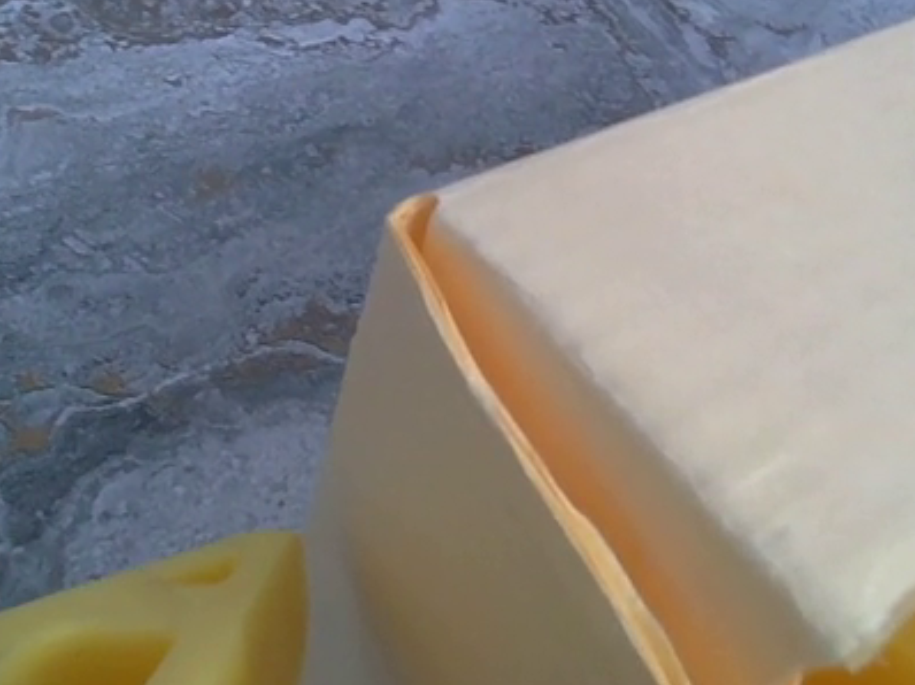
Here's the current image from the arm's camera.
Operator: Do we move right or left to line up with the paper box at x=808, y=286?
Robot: right
